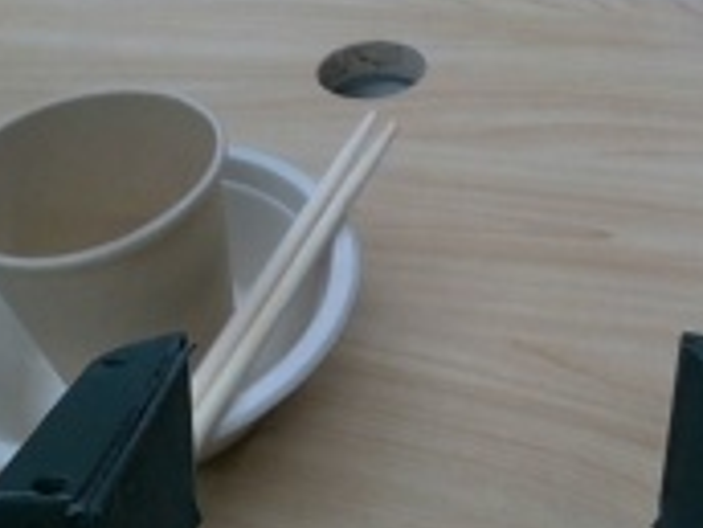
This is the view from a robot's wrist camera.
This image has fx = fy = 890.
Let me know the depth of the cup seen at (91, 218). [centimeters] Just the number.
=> 27.4
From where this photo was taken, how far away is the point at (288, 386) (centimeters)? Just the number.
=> 22.3
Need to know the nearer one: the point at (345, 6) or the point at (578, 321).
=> point at (578, 321)
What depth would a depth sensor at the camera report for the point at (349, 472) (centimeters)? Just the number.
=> 25.5
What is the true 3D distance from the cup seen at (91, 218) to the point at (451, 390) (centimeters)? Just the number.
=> 12.2
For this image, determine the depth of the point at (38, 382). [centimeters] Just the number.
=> 28.8
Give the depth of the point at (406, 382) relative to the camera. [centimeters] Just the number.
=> 27.8
